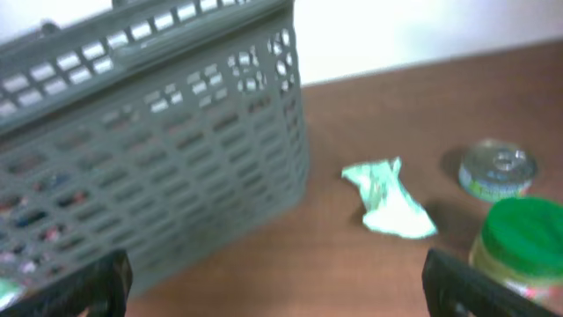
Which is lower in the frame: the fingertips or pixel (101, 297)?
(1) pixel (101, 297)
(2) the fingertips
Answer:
(1) pixel (101, 297)
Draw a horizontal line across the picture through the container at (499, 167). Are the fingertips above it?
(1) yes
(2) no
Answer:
(2) no
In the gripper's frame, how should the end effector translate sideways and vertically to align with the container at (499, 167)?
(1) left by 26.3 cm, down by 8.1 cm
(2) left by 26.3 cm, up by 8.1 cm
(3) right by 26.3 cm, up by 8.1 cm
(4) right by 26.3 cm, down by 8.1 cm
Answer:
(4) right by 26.3 cm, down by 8.1 cm
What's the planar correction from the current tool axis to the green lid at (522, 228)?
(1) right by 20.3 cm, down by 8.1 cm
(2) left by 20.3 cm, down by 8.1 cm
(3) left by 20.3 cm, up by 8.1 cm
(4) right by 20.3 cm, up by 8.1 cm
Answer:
(1) right by 20.3 cm, down by 8.1 cm
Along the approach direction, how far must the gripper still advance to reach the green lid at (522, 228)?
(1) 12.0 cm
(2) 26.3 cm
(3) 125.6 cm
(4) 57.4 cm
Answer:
(1) 12.0 cm
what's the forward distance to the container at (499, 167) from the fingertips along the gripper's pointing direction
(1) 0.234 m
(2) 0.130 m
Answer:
(1) 0.234 m
